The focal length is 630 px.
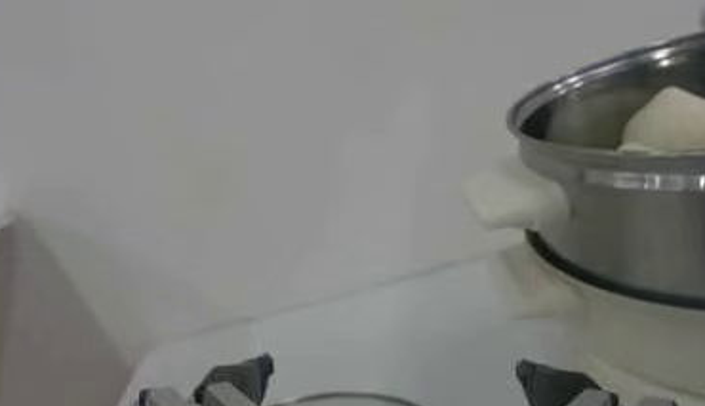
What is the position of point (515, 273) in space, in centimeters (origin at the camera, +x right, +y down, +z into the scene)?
(10.1, 4.4, 38.5)

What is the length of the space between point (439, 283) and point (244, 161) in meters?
0.25

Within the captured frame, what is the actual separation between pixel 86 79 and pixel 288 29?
21.6cm

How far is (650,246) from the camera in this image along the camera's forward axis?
0.28m

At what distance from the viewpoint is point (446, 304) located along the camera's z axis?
63.6 centimetres

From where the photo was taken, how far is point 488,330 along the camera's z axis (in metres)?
0.57

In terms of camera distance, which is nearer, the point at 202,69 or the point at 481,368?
the point at 481,368

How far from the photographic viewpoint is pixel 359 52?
641mm

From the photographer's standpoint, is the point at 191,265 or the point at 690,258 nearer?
the point at 690,258

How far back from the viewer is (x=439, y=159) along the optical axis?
2.211 ft

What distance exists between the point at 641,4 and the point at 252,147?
0.42 meters

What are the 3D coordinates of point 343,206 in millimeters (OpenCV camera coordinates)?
(-9, 4, 693)

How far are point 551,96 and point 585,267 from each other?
0.493 feet

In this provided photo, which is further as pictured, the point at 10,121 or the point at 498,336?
the point at 10,121

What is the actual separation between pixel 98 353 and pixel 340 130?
15.73 inches

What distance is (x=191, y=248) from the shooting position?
712 millimetres

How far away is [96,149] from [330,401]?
0.37m

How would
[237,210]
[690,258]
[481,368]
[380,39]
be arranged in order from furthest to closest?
[237,210] > [380,39] > [481,368] > [690,258]

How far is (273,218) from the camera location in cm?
69.9

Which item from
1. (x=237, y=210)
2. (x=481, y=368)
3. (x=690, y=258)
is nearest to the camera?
(x=690, y=258)

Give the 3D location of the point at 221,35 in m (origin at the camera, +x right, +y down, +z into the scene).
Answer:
(-0.131, -0.169, 0.639)

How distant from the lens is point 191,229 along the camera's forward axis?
705 millimetres

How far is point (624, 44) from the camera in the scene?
24.75 inches
